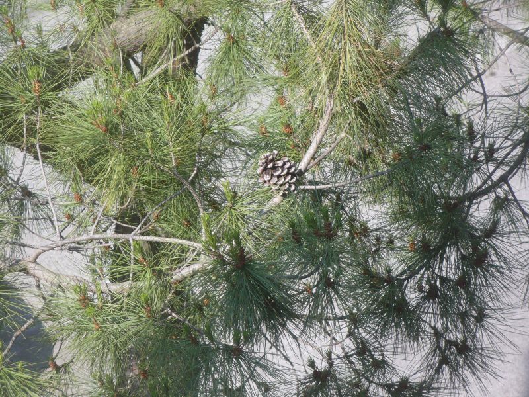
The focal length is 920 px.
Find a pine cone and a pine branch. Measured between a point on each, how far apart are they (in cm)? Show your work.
Pine cone: pixel (277, 172), depth ≈ 155.0 cm
Pine branch: pixel (344, 182), depth ≈ 156.2 cm
Difference across the image ≈ 11.6 cm
Depth difference = 156.2 - 155.0 = 1.2 cm
Total distance = √(difference across the image² + depth difference²) = √(11.6² + 1.2²) = 11.7 cm
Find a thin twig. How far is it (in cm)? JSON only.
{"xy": [45, 180], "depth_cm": 167.4}
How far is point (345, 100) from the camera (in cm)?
154.3
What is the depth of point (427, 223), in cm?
177.8
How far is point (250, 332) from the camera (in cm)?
145.3
